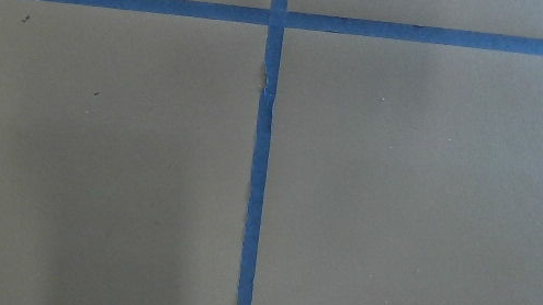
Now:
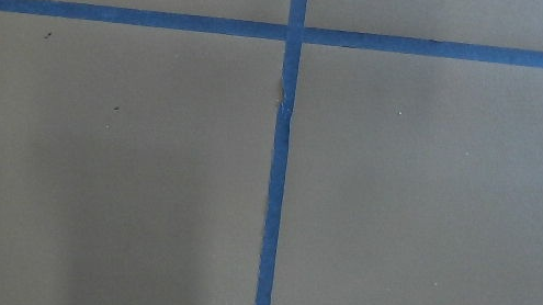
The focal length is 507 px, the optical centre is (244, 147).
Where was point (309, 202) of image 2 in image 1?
[292, 188]
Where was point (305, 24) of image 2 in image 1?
[288, 8]
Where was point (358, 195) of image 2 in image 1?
[341, 182]
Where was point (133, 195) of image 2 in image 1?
[113, 182]
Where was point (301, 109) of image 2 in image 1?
[283, 94]
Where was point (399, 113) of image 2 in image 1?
[382, 99]
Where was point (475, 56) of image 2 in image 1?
[458, 41]
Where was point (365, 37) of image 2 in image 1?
[348, 22]
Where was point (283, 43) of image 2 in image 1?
[266, 27]
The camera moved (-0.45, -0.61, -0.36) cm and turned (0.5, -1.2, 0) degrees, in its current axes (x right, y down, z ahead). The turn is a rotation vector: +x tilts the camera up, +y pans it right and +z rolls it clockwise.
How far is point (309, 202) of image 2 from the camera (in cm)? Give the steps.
In image 1: (292, 188)
Lens distortion: small
Corrected for the turn = (292, 188) rotated by (-0.5, 1.2, 0) degrees = (303, 193)
Shift in y = 193 - 202 = -9 px, too small to triangulate
Depth ≈ 33.0 cm
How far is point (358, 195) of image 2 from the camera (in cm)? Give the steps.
In image 1: (341, 182)
Lens distortion: small
Corrected for the turn = (341, 182) rotated by (-0.5, 1.2, 0) degrees = (352, 187)
Shift in y = 187 - 195 = -8 px, too small to triangulate
Depth ≈ 32.9 cm
